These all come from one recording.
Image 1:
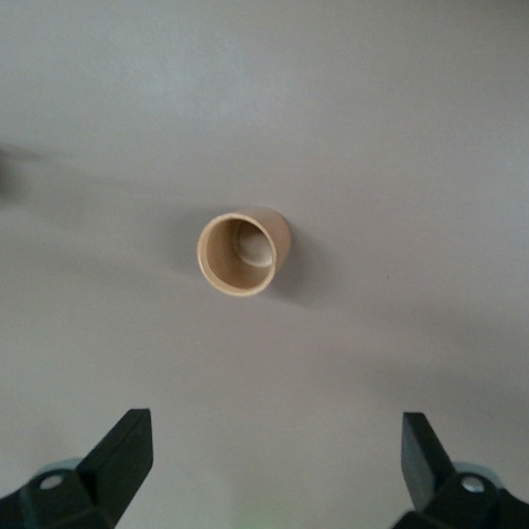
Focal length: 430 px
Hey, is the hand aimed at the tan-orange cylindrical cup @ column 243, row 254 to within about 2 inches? Nope
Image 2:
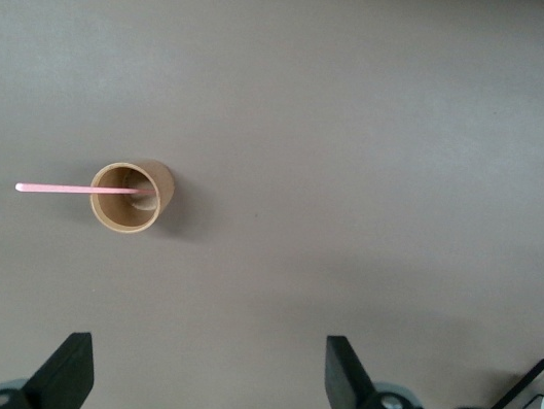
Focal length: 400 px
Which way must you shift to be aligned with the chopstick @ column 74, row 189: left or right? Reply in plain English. The side of the gripper that the chopstick @ column 74, row 189 is on is the left.
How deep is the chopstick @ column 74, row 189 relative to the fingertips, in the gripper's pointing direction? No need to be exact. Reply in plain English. The forward offset of the chopstick @ column 74, row 189 from the gripper's fingertips along the gripper's axis is 10 inches.
